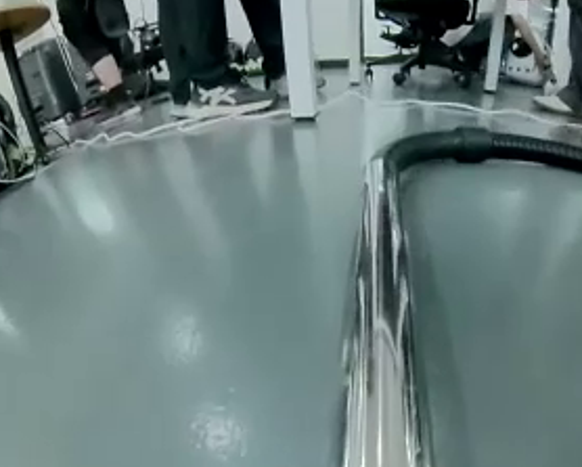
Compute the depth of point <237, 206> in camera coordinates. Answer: about 15.9 inches
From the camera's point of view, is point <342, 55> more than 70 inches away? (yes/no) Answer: yes
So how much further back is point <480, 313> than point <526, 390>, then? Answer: about 2.3 inches
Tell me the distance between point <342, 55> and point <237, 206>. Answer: about 146.3 inches
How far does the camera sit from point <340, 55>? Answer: about 138.0 inches
